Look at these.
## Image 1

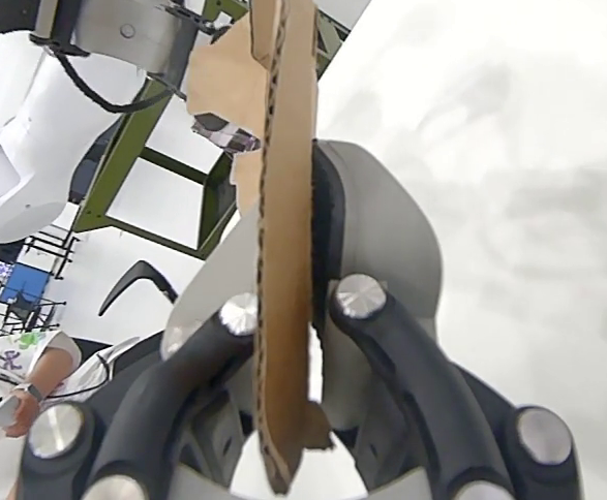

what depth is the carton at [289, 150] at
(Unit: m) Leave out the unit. 0.090
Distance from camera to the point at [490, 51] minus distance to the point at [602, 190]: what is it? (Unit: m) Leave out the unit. 0.104
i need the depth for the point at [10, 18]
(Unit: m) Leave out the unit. 0.220
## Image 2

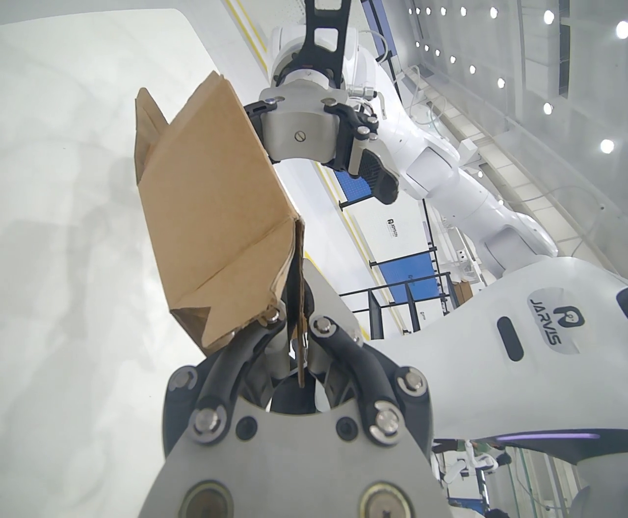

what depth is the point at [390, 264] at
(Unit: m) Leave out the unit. 3.922
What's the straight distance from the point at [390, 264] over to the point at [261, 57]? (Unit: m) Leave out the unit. 3.286
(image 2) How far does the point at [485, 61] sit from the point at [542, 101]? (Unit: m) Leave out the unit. 1.430
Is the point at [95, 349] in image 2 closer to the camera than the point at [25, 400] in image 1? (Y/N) Y
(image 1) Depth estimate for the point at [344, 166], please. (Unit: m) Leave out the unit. 0.106
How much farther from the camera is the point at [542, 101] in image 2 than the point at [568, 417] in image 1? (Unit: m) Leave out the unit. 2.964
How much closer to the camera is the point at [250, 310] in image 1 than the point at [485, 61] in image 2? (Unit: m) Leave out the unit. 3.823
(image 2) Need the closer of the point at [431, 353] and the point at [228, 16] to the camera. point at [431, 353]
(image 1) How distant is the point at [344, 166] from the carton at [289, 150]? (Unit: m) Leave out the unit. 0.019
